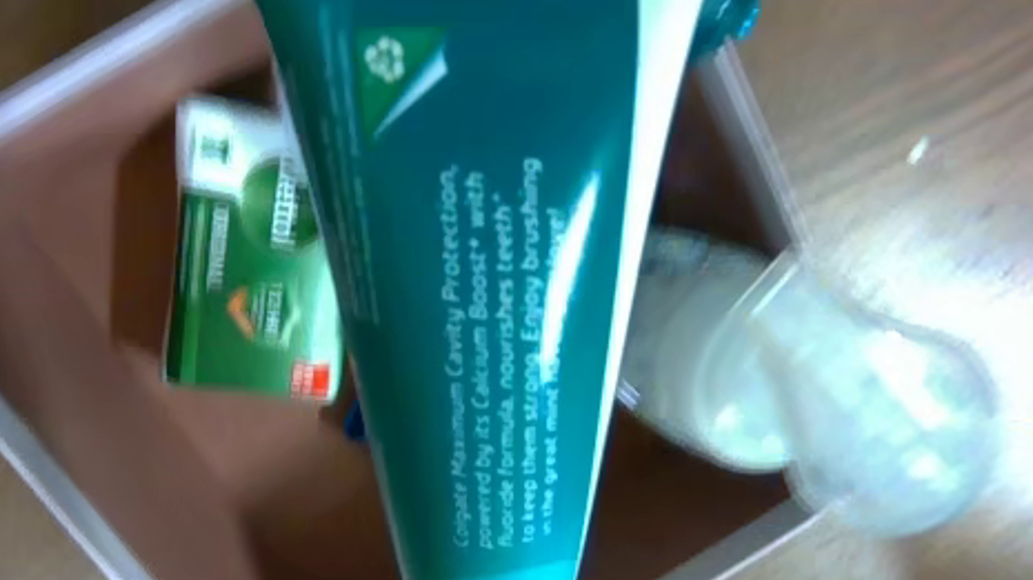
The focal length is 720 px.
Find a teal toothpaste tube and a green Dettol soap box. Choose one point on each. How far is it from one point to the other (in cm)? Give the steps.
Teal toothpaste tube: pixel (483, 101), depth ≈ 5.1 cm
Green Dettol soap box: pixel (256, 327), depth ≈ 22.6 cm
Difference in the image plane ≈ 7.5 cm
Depth difference = 22.6 - 5.1 = 17.5 cm
Distance = √(difference in the image plane² + depth difference²) = √(7.5² + 17.5²) = 19.0 cm
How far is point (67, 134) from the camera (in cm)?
18.1
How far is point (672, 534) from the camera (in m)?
0.237
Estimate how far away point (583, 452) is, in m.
0.063
